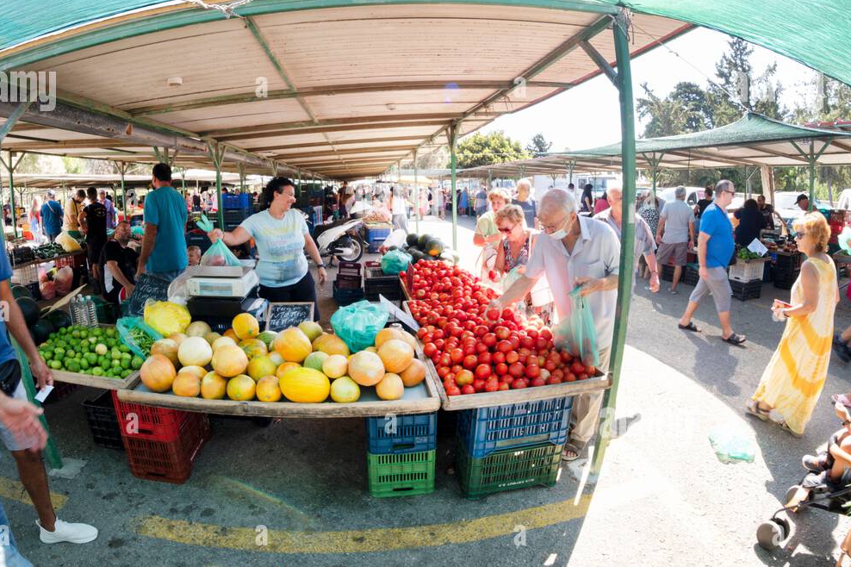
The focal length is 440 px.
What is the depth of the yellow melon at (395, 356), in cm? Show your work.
Endpoints: (377, 354), (414, 354)
Actual span ≈ 24.7 cm
Span in the image = 414 - 377 = 37 px
Depth = focal length × actual span / span in the image = 440 × 24.7 / 37 = 293.7 cm
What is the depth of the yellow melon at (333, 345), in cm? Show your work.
Endpoints: (312, 345), (348, 347)
Actual span ≈ 25.5 cm
Span in the image = √((348 - 312)² + (347 - 345)²) = 36 px
Depth = focal length × actual span / span in the image = 440 × 25.5 / 36 = 311.7 cm
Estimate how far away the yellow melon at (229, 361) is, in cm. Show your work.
Endpoints: (211, 361), (248, 361)
Actual span ≈ 25.1 cm
Span in the image = 248 - 211 = 37 px
Depth = focal length × actual span / span in the image = 440 × 25.1 / 37 = 298.5 cm
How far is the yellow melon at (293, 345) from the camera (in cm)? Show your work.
Endpoints: (279, 333), (306, 357)
Actual span ≈ 25.0 cm
Span in the image = √((306 - 279)² + (357 - 333)²) = 36 px
Depth = focal length × actual span / span in the image = 440 × 25.0 / 36 = 305.6 cm
